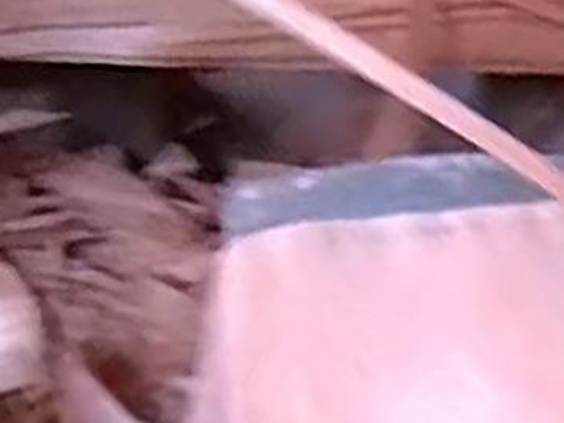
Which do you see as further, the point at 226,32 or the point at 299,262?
the point at 226,32

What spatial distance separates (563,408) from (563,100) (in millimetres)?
1395

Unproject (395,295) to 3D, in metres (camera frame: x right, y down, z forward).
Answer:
(0.077, 0.057, 0.816)

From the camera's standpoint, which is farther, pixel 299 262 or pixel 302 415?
pixel 299 262

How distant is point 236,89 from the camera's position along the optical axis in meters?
2.182

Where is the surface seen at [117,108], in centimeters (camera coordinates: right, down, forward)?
(-29.7, -18.7, 216.1)

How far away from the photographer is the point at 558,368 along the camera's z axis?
80.1 cm

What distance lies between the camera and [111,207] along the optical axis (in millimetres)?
1956

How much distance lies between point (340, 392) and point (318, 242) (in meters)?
0.133

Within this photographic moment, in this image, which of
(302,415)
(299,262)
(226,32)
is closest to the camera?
(302,415)

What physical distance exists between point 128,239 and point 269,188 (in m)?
1.026

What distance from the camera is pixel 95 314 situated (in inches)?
74.10

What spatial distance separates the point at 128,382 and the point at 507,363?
1028 mm

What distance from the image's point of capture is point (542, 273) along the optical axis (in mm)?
860

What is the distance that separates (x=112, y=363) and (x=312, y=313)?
3.232ft

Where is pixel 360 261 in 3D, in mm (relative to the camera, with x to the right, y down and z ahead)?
(55, 34, 837)

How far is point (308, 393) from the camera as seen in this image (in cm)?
76.3

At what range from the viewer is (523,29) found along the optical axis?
5.479 ft

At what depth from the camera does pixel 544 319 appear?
2.716ft

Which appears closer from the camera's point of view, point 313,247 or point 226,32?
point 313,247

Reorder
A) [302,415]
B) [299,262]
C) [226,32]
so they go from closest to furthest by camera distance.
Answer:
[302,415] < [299,262] < [226,32]

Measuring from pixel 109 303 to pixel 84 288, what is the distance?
4.8 cm

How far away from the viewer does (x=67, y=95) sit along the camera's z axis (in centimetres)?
214.0
